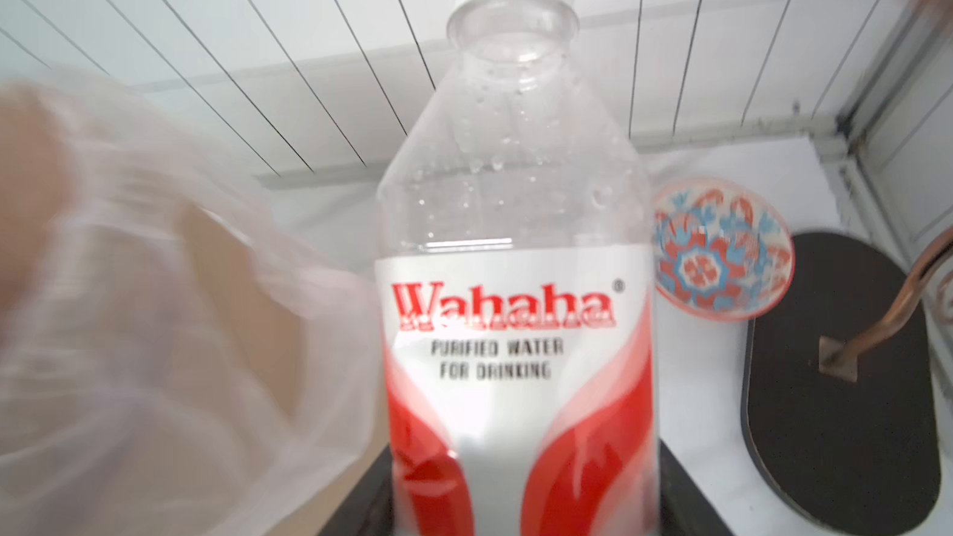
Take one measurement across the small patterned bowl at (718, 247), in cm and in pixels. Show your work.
Actual span ≈ 12.3 cm
Edge pixels: (723, 180), (726, 321)
Span in pixels = √((726 − 723)² + (321 − 180)²) = 141 px
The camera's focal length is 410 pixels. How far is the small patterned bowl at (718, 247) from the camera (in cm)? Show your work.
Distance from the camera = focal length × actual span / span in pixels = 410 × 12.3 / 141 = 35.8 cm
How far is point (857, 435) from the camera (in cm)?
29.7
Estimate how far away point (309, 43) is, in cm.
38.9
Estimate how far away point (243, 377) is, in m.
0.15
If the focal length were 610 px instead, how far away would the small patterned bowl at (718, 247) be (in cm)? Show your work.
Distance from the camera = focal length × actual span / span in pixels = 610 × 12.3 / 141 = 53.2 cm
